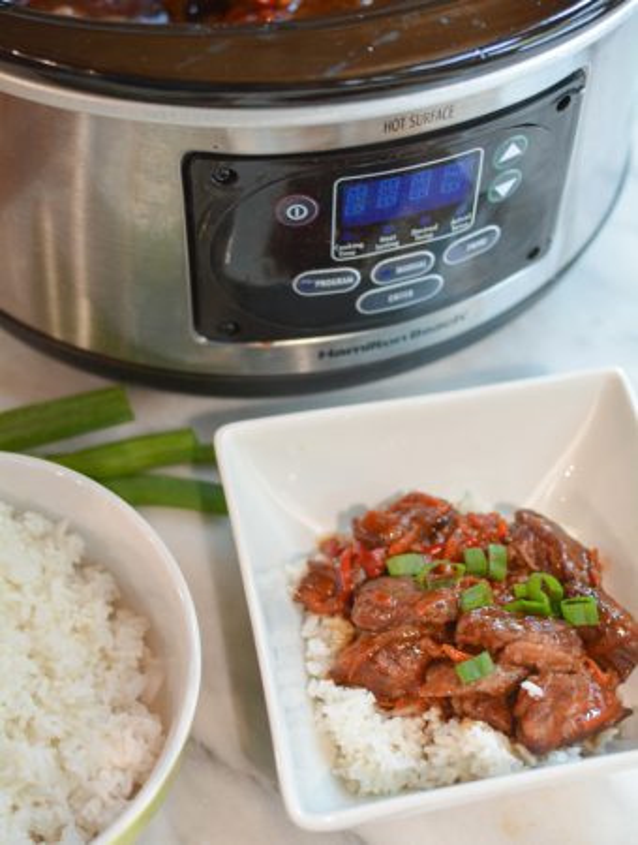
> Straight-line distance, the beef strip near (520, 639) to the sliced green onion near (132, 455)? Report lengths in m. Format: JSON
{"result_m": 0.19}
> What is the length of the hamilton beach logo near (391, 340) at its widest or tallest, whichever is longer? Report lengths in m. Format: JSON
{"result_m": 0.06}
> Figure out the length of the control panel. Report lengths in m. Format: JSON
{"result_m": 0.15}
